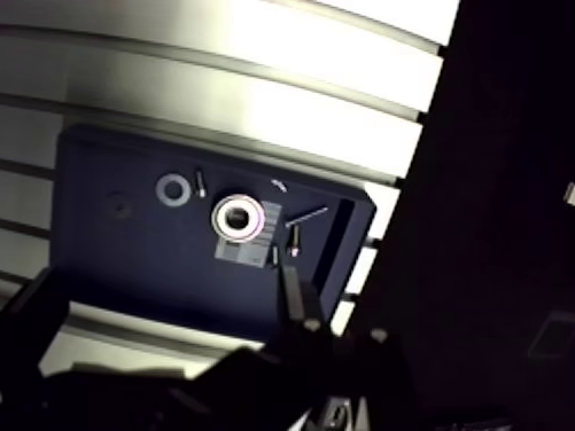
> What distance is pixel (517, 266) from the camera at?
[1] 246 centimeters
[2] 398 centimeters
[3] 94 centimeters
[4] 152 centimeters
4
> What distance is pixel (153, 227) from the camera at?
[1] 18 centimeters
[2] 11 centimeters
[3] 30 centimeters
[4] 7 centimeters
3
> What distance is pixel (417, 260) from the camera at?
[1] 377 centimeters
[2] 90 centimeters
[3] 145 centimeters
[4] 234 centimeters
3
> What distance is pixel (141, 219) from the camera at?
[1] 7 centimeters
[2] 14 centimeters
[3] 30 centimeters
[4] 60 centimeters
3
